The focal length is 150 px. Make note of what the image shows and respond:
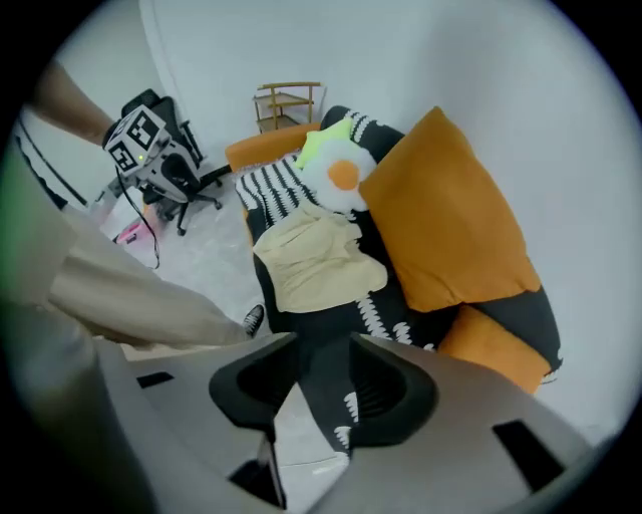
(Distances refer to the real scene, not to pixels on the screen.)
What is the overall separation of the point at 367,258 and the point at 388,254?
10.0 centimetres

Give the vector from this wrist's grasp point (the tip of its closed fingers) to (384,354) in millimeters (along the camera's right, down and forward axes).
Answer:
(40, 0, -35)

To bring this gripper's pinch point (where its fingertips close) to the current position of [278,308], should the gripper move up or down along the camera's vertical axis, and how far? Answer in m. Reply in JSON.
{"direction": "down", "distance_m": 0.113}

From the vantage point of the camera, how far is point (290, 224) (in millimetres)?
581

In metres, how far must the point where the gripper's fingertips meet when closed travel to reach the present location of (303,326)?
0.388

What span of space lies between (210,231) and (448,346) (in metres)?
1.646

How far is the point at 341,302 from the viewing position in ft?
1.563

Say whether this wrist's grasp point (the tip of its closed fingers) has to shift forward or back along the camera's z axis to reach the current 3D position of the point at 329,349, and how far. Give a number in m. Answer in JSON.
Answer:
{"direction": "forward", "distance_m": 0.310}

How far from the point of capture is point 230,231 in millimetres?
1126

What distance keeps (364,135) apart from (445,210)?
55.4cm

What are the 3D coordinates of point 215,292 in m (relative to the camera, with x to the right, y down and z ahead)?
(-0.749, 0.244, 0.908)

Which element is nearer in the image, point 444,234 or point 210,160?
point 444,234

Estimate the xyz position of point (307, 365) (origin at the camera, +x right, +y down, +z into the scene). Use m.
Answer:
(-0.050, 0.328, 0.403)

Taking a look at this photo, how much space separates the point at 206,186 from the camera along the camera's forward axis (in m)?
1.331

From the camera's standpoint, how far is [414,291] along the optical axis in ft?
1.464

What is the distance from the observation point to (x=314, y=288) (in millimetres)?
481

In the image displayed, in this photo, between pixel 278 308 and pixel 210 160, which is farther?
pixel 210 160

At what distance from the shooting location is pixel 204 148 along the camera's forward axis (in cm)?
113.0

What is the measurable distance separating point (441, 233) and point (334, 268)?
0.344 meters

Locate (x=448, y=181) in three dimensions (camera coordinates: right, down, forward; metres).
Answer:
(0.336, -0.205, 0.316)

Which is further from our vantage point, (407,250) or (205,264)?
(205,264)

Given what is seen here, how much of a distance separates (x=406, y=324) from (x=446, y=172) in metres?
0.475

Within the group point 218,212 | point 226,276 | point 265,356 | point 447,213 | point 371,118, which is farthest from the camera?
point 218,212

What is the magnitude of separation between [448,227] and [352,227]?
329 mm

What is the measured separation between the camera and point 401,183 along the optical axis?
17.12 inches

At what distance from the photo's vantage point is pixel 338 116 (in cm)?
69.9

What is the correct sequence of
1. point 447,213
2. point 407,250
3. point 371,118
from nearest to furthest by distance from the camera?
1. point 447,213
2. point 407,250
3. point 371,118
